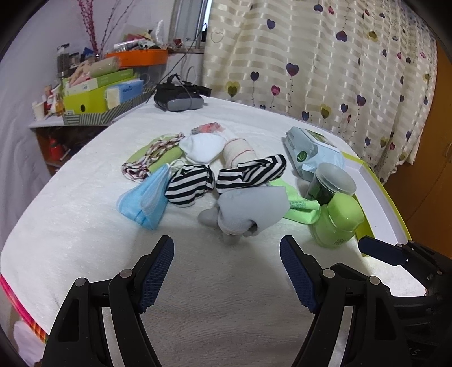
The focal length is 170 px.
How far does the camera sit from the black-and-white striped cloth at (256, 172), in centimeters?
Approx. 18.4 cm.

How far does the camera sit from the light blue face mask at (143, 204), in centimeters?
Approx. 16.3 cm.

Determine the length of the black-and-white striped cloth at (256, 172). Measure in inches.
Approx. 3.3 in.

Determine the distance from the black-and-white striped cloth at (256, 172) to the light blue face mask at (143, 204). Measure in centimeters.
Approx. 12.3 cm.

